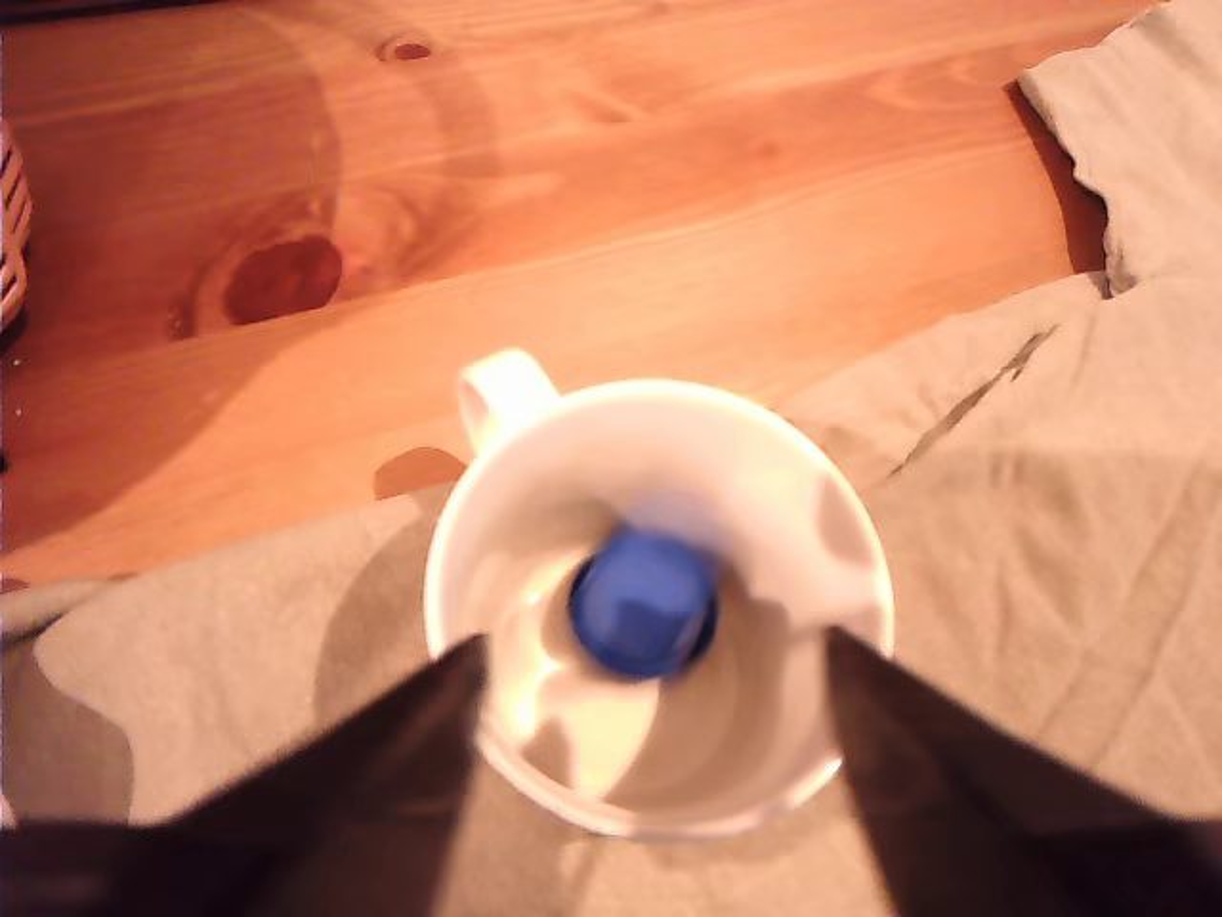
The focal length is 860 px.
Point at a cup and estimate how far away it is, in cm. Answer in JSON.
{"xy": [711, 749], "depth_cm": 20.2}
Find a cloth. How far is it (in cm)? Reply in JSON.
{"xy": [1028, 449], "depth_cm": 25.6}
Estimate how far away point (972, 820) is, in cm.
8.0
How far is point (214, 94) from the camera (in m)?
0.285
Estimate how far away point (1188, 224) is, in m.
0.299
